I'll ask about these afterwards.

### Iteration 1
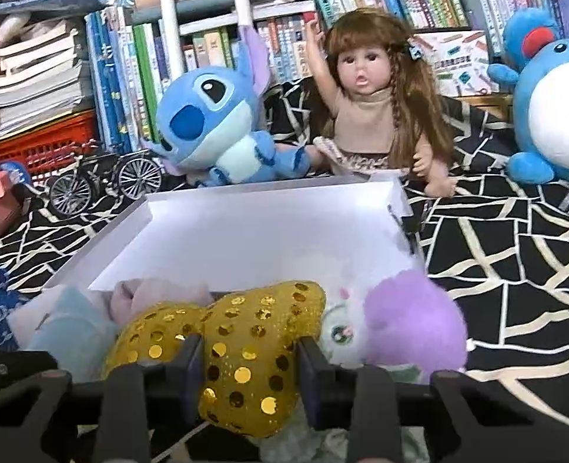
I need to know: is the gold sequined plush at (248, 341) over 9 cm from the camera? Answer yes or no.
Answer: yes
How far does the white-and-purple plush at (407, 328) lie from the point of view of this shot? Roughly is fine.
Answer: 22 cm

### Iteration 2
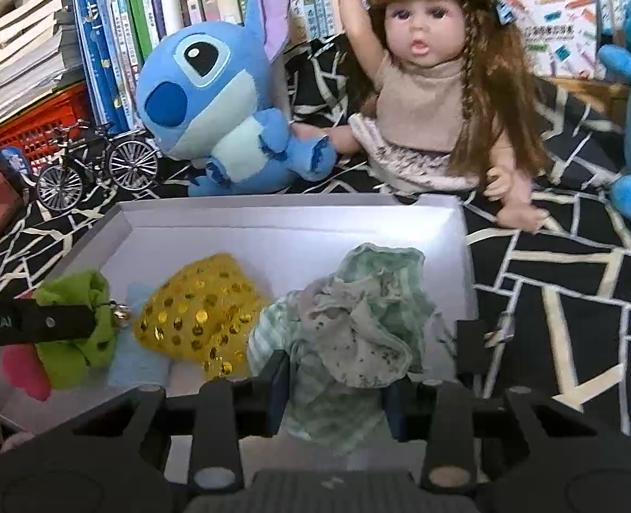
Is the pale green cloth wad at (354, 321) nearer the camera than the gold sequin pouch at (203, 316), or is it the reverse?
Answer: the pale green cloth wad
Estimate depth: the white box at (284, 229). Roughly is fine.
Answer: 31 cm
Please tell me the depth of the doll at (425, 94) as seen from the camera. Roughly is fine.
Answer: 30 cm
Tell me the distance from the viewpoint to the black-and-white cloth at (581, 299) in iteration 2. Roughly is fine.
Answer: 22 cm

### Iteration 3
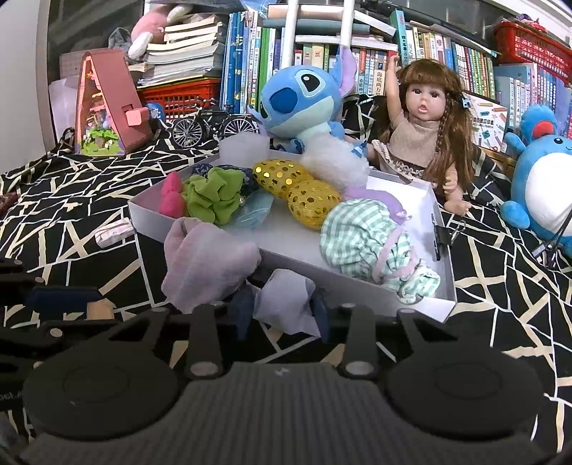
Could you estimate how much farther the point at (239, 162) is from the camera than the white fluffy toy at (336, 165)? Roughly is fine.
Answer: 7 cm
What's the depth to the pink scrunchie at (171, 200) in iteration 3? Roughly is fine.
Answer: 22 cm
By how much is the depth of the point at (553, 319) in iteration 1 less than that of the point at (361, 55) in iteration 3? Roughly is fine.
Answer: 16 cm
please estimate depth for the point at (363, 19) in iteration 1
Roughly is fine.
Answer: 47 cm
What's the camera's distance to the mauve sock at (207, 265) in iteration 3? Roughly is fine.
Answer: 15 cm
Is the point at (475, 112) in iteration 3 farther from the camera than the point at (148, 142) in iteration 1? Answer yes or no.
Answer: no
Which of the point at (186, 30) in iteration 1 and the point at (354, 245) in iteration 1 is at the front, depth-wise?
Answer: the point at (354, 245) in iteration 1
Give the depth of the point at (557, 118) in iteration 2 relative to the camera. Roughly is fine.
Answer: 34 cm
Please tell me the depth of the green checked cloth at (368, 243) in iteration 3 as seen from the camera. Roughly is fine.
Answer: 18 cm
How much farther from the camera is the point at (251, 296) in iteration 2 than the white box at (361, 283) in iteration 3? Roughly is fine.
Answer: 5 cm
